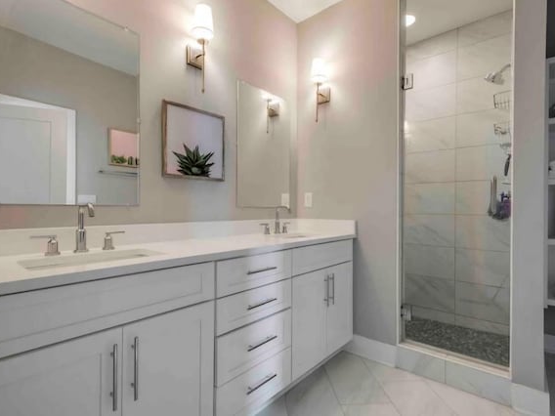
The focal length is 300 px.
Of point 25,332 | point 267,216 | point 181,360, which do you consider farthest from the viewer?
point 267,216

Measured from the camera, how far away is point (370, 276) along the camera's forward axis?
207 centimetres

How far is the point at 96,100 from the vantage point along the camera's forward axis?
1.37 meters

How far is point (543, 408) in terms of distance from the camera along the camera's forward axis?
1.47 m

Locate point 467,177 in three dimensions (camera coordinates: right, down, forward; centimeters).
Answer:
(143, -23, 225)

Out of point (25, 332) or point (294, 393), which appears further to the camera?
point (294, 393)

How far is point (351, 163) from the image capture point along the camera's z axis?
2172 millimetres

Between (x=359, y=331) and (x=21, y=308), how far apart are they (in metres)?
1.94

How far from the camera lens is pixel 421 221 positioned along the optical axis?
2265mm

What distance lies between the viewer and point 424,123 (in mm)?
2291

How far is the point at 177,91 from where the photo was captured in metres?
1.66

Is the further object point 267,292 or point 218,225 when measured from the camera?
point 218,225

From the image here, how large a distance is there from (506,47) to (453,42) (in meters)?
0.72

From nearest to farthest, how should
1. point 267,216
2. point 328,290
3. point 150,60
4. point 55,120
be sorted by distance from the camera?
point 55,120 → point 150,60 → point 328,290 → point 267,216

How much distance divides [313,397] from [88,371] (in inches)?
47.4

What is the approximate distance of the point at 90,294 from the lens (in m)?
0.86

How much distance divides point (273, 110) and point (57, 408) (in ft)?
6.71

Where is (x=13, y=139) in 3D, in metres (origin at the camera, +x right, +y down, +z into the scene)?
(-1.03, -0.27, 1.15)

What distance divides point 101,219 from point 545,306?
224 cm

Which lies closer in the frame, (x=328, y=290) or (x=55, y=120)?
(x=55, y=120)

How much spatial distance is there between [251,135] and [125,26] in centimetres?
96

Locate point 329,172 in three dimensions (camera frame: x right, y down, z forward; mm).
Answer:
(399, -272, 2278)

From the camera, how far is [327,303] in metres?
1.83
